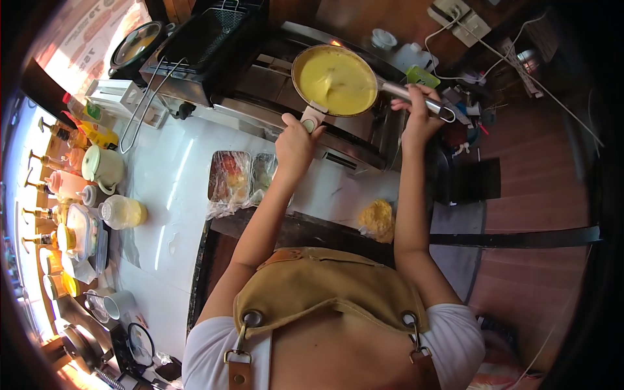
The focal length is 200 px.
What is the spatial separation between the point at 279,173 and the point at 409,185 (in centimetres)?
22.3

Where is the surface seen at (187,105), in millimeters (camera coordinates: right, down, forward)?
(-315, -230, 425)

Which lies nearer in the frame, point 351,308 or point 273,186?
point 351,308

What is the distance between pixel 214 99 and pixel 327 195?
0.383 m

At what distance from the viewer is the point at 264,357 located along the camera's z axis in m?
0.144

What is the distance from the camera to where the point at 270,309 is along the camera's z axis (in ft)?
0.619

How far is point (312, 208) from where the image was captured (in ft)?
1.797

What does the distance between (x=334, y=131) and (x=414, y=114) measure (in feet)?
0.729

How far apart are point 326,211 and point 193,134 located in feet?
1.474

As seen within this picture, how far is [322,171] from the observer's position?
0.559 meters

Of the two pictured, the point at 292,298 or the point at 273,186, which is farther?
the point at 273,186

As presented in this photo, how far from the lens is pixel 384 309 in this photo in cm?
19.3

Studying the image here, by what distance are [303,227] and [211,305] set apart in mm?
348

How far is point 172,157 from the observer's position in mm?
488

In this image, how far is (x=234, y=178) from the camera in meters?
0.491

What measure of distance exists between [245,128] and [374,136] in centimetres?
37.6

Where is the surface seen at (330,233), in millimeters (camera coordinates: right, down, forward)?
(66, 112, 551)

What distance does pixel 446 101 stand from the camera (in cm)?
61.8

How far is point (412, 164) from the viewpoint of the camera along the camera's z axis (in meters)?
0.286

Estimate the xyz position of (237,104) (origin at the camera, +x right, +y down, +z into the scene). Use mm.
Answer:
(-147, -189, 379)
